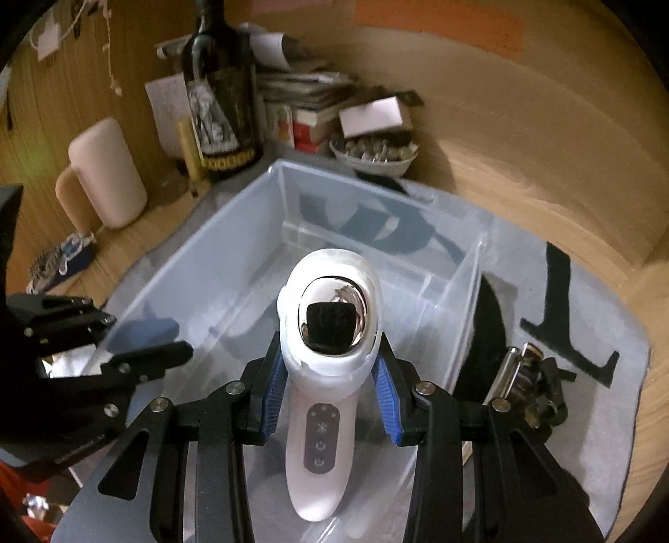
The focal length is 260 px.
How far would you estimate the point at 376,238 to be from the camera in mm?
197

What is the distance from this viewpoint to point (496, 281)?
21.2 centimetres

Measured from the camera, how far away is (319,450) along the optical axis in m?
0.103

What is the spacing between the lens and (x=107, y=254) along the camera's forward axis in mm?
253

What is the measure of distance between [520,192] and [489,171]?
53 mm

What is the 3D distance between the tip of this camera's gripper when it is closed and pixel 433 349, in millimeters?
94

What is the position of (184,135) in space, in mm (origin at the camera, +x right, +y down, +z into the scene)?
(-196, -195, 276)

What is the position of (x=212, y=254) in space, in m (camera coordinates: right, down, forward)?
(-0.077, -0.015, 0.160)

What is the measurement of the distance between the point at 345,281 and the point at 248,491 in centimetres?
14.7

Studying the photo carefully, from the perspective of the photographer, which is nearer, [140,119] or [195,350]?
[195,350]

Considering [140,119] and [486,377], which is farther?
[140,119]

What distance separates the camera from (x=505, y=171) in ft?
0.853

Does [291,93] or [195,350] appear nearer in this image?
[195,350]

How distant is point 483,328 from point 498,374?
0.045 meters

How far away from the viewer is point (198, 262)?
0.492 ft

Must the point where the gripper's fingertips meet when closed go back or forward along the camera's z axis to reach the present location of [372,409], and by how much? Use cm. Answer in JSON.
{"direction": "forward", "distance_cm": 2.3}

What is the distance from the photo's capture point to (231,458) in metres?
0.049

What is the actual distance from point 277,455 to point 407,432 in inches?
4.40

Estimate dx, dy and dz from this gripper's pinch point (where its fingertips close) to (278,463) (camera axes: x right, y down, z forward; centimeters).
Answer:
(-3.2, 8.1, 0.0)

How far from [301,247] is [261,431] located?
184mm

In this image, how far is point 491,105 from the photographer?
0.212 meters

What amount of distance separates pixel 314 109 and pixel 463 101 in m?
0.186

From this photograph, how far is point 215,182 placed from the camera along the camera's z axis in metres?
0.276

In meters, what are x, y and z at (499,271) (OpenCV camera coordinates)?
(0.173, -0.006, 0.218)

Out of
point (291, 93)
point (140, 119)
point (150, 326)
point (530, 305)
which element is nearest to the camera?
point (150, 326)

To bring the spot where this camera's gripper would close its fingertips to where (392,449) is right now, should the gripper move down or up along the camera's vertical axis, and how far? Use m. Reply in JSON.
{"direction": "down", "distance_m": 0.075}

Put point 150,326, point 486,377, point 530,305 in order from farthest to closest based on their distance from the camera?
point 530,305 → point 486,377 → point 150,326
